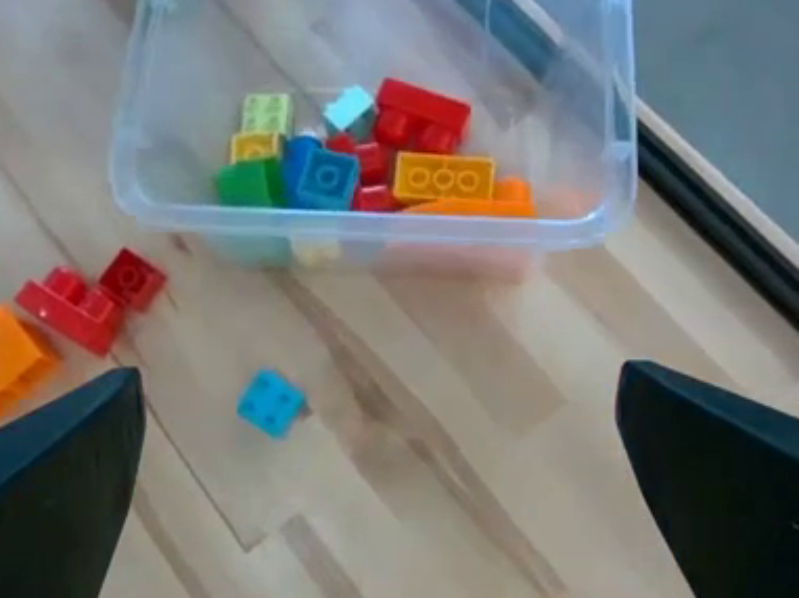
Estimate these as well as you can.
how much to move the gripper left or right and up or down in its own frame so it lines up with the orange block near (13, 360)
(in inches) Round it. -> 9 in to the left and 6 in down.
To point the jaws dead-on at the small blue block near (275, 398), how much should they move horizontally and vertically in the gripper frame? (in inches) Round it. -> 2 in to the left and 6 in down.
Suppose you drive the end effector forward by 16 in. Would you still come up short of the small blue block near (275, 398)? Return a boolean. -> False
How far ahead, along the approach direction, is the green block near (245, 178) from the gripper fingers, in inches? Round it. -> 13 in.
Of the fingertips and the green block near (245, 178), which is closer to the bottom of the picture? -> The fingertips.
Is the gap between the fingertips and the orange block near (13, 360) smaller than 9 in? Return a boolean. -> False
